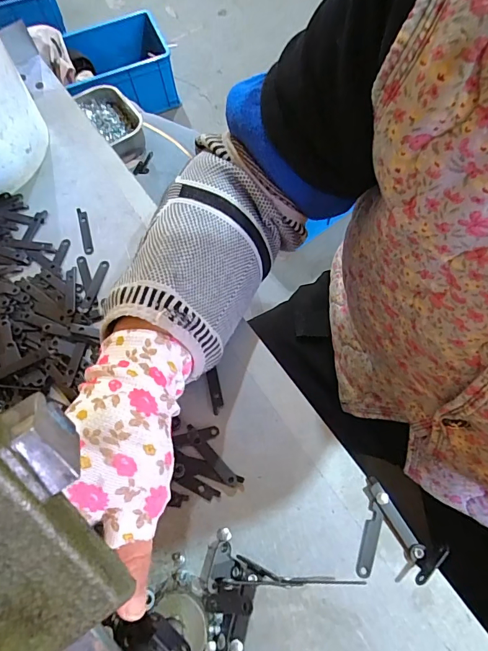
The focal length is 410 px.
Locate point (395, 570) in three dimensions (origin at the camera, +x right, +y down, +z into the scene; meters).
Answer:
(0.097, 0.157, 0.264)

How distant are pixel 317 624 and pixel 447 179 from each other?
0.267m

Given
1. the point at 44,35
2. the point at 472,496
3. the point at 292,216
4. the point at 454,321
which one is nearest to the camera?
the point at 454,321

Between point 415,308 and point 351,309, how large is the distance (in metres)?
0.092

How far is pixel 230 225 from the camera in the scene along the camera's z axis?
0.945ft

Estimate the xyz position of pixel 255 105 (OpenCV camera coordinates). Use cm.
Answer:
(0.8, -15.6, 28.6)

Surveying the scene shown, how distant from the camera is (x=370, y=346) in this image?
0.349 m

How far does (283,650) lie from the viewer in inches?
9.92

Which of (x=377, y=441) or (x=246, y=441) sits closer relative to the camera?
(x=246, y=441)

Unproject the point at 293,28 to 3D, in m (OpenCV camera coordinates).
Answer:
(0.237, -1.414, 1.905)

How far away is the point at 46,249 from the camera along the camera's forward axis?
38.4cm

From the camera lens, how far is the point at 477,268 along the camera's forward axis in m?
0.211

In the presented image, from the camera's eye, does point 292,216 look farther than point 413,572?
Yes

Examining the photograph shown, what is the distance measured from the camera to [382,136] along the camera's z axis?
0.207m

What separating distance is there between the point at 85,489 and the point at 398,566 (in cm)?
20.4

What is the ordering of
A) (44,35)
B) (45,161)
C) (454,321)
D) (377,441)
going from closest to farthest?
(454,321) → (45,161) → (377,441) → (44,35)

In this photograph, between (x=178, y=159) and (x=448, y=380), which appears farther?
(x=178, y=159)

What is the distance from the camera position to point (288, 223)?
31.9cm

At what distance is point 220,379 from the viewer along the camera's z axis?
0.320 meters

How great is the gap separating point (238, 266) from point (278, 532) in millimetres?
182

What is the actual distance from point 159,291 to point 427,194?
0.154m

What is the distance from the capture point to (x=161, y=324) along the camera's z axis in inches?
9.38

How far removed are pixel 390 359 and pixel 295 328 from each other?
17.8 centimetres
